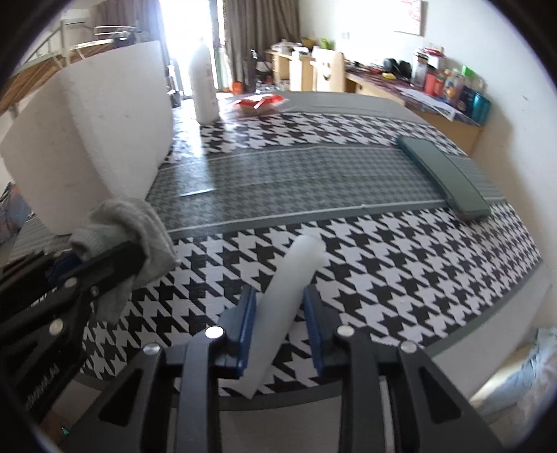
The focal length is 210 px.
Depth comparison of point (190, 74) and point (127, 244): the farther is point (190, 74).
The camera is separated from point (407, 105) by 47.9 cm.
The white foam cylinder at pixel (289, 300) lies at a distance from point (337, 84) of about 108.7 cm.
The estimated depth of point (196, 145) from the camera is 25.6 cm.
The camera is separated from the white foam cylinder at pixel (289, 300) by 12.0 cm.
